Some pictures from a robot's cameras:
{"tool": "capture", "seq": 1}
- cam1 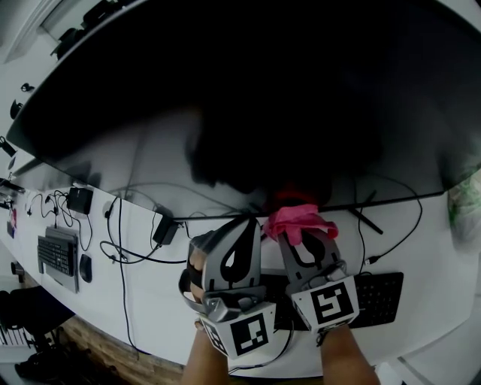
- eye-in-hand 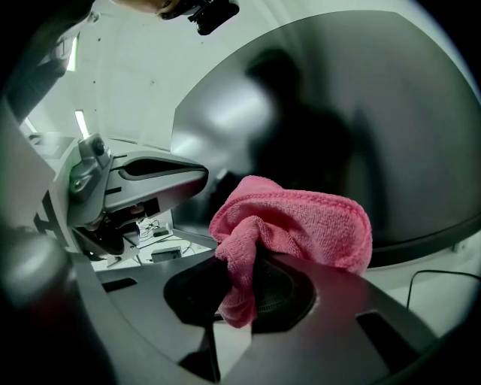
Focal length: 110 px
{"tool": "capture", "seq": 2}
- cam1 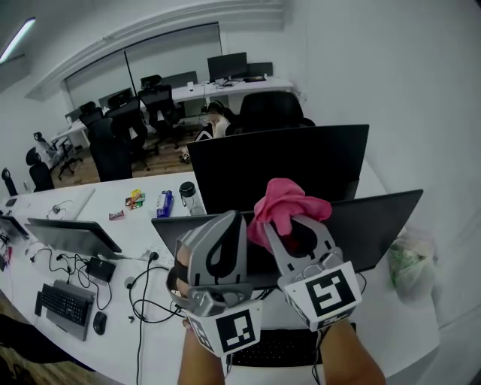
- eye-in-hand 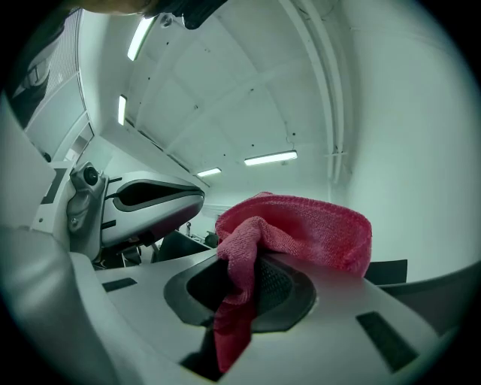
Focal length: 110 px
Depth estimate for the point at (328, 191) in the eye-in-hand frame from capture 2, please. Maybe 228 cm.
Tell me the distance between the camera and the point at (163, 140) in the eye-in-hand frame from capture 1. 315 cm from the camera.
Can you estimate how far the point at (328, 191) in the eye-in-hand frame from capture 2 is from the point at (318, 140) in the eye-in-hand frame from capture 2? Approximately 119 cm.
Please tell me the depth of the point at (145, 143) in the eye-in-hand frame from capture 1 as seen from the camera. Depth: 300 cm.
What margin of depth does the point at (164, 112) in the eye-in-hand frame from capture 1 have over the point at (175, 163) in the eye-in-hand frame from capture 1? That's about 201 cm.
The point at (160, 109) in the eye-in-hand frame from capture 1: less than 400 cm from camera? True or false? true
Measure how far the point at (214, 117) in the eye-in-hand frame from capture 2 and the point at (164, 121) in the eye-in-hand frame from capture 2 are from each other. About 152 cm, straight-line.
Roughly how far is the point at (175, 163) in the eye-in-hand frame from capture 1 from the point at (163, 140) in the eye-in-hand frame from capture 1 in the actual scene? Straight line: 429 cm.
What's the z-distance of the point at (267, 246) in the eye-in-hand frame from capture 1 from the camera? About 8 cm from the camera.
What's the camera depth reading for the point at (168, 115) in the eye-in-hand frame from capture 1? Approximately 226 cm.
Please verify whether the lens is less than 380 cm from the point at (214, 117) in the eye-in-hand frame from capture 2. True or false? true
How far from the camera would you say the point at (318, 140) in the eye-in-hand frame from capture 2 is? 191 cm from the camera.
